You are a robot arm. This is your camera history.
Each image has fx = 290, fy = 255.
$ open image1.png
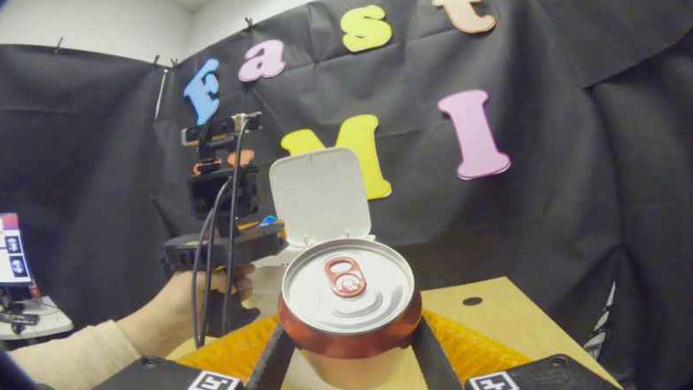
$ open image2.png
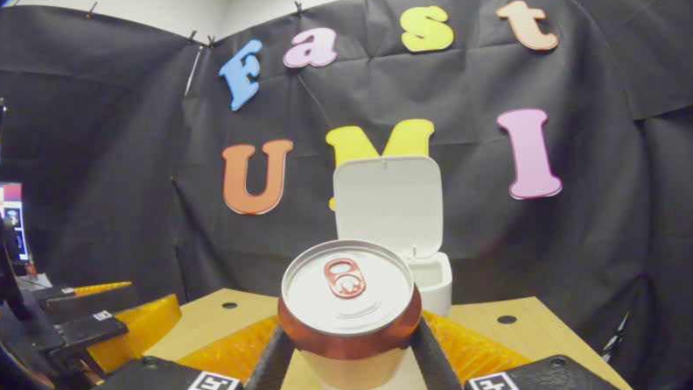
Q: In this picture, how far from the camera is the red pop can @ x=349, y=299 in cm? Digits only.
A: 10.5
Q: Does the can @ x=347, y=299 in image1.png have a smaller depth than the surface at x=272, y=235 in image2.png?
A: yes
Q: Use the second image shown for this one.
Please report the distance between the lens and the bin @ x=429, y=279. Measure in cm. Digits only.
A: 45.1
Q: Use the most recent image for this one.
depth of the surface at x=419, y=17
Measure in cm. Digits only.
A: 82.2
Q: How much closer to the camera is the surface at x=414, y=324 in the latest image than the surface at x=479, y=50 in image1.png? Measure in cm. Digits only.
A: 62.3
